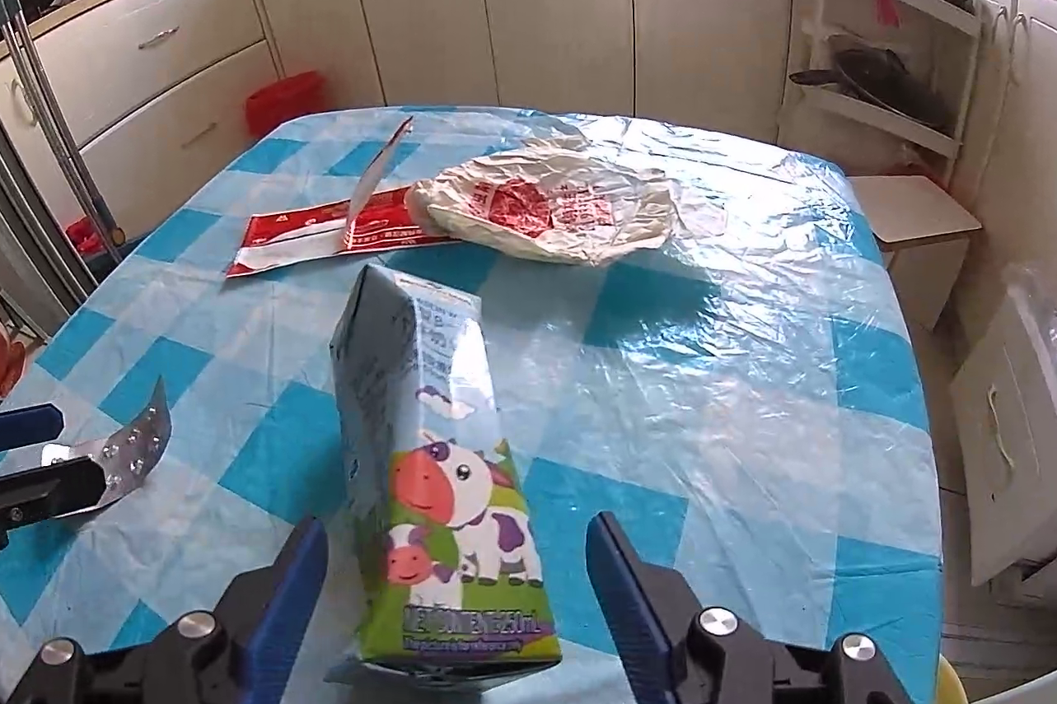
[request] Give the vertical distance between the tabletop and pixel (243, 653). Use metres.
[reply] ~0.073 m.
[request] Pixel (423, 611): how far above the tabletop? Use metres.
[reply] ~0.056 m.
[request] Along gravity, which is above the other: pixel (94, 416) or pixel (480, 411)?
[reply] Pixel (480, 411).
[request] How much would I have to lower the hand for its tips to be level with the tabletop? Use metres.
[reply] ~0.024 m.
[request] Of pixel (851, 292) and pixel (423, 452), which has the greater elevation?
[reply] Pixel (423, 452).
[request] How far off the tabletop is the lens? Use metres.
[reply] ~0.146 m.
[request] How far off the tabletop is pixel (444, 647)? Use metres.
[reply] ~0.053 m.
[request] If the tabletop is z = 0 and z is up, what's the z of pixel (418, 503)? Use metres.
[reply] ~0.057 m.
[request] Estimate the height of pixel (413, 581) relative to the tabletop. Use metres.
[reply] ~0.057 m.
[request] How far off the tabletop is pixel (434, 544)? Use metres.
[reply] ~0.055 m.
